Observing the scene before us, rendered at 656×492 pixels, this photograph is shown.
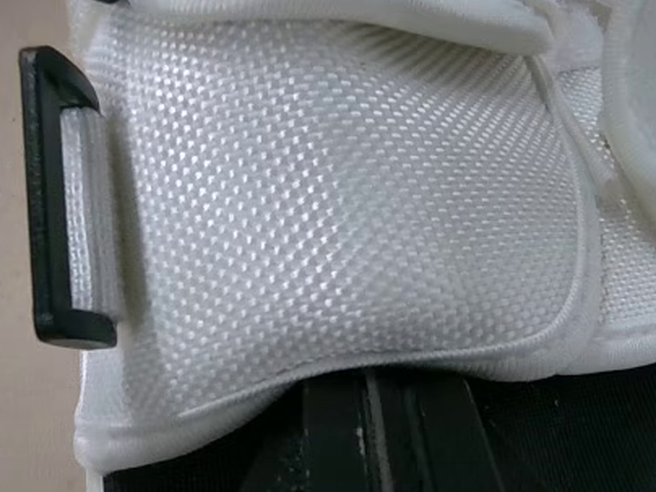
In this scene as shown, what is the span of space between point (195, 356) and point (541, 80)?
0.229 feet

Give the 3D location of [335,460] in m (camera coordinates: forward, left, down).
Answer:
(0.060, -0.001, 0.021)

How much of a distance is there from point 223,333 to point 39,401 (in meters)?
0.047

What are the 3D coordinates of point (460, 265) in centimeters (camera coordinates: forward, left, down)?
(7.6, -1.6, 0.2)

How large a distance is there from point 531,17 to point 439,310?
0.172ft

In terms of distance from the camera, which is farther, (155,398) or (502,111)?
(502,111)

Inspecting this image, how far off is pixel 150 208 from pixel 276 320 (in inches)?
0.88

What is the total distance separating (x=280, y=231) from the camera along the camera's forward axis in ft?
0.244

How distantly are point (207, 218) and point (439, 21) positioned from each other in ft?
0.135

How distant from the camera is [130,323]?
0.076 m

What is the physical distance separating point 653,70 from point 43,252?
87 mm

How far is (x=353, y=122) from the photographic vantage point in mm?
80

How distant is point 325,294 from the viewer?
7.1 centimetres

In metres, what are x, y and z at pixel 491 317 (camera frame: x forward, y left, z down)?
(0.076, -0.019, 0.009)

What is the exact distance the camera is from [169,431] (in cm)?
7.3

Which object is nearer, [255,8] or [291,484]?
[291,484]

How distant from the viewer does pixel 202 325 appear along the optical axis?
73mm

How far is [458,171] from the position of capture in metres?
0.084

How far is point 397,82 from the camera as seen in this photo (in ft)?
0.281

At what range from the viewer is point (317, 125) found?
79mm
